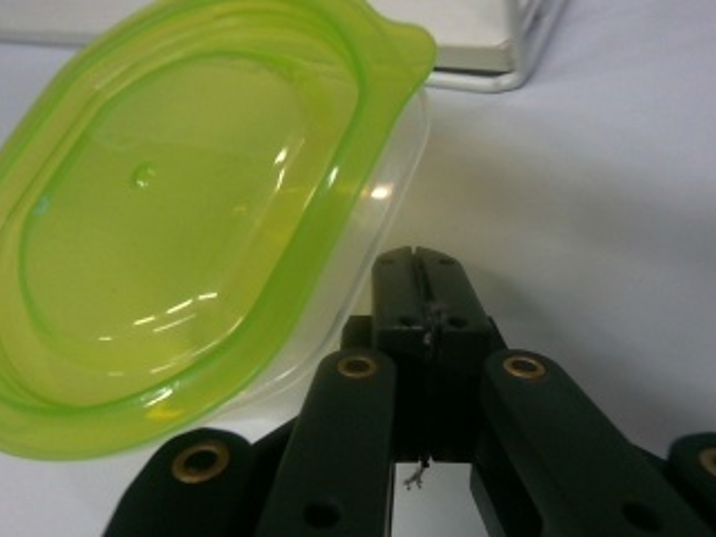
what depth is point [558, 97] at
a) 0.14 m
b) 0.23 m
Answer: a
Is point [502, 110] nearer to the camera than point [356, 332], or the other way round?
a) point [502, 110]
b) point [356, 332]
Answer: b
Which of these is closer to the viewer: point [643, 397] or point [300, 249]?
a) point [300, 249]
b) point [643, 397]
Answer: b
How far back from the lens is point [258, 130]?
a) 0.17 m
b) 0.36 m
Answer: a
